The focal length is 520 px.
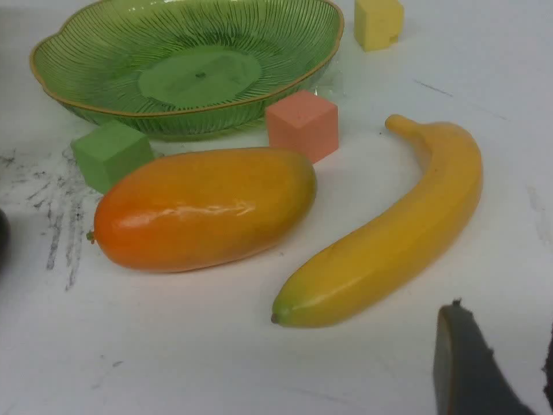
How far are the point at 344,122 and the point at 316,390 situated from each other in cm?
21.8

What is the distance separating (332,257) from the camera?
25.3 cm

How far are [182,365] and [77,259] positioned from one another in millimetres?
104

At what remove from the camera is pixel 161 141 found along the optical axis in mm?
391

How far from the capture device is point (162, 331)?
26.6 centimetres

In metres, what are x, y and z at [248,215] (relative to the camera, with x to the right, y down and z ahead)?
(-0.014, 0.004, 0.265)

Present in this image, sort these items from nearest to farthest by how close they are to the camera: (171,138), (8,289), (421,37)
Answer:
(8,289) → (171,138) → (421,37)

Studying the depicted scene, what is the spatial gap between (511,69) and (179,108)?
27.4 cm

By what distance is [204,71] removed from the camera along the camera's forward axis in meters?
0.470

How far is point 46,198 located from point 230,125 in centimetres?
13.2

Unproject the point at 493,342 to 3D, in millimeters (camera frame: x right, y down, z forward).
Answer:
(102, 64, 241)

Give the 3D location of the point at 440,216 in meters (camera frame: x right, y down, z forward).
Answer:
(0.085, 0.005, 0.267)

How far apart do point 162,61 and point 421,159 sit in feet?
0.894

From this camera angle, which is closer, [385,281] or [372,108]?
[385,281]

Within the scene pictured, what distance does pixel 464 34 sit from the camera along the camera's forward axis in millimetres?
481

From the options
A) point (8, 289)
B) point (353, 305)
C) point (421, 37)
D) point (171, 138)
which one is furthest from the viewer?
point (421, 37)

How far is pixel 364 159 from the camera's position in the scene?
356 millimetres

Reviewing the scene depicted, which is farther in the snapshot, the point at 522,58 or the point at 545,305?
the point at 522,58

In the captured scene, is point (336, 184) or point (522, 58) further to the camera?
point (522, 58)

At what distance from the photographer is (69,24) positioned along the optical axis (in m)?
0.453

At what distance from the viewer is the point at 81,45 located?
1.488 ft

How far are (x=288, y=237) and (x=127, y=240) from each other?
0.301ft

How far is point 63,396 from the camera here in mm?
246
